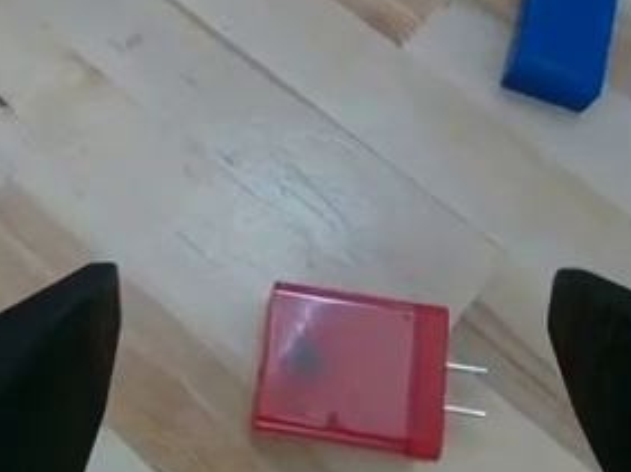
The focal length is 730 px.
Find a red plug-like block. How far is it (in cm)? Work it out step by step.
Location: (355, 347)
Edge pixels: (264, 356), (446, 385)
Span in the image = √((446 - 264)² + (385 - 356)²) = 184 px
True span ≈ 5.5 cm
Depth = focal length × true span / span in the image = 730 × 5.5 / 184 = 21.8 cm
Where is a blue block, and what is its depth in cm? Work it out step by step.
Location: (555, 66)
Edge pixels: (518, 19), (610, 42)
Span in the image = √((610 - 518)² + (42 - 19)²) = 95 px
True span ≈ 3.6 cm
Depth = focal length × true span / span in the image = 730 × 3.6 / 95 = 27.7 cm
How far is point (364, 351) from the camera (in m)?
0.219
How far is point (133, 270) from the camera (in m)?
0.251
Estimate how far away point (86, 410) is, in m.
0.092
